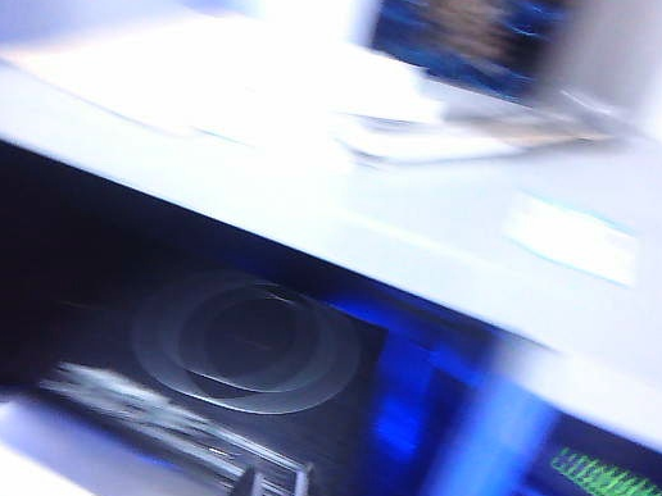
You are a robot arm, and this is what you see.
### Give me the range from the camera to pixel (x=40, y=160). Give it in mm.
294 mm

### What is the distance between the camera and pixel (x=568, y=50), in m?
0.595 m

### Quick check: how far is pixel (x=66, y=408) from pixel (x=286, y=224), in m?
0.264 m

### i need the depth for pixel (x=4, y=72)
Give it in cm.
35.6 cm

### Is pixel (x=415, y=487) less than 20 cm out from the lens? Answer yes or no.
no

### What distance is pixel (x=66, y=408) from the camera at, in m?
0.425 m

